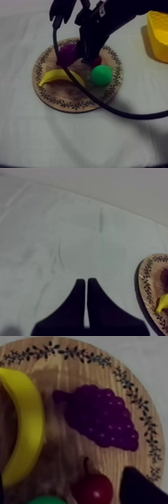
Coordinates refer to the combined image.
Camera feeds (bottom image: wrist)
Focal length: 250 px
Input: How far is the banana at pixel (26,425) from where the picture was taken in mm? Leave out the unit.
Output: 267
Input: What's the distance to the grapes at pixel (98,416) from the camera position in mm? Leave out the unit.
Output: 282
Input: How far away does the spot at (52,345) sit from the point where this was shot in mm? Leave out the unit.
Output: 321
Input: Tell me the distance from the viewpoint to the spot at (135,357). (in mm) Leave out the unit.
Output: 368
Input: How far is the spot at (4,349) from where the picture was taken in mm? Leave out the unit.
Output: 300
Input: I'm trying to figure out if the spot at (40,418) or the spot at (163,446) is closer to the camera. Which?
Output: spot at (40,418)
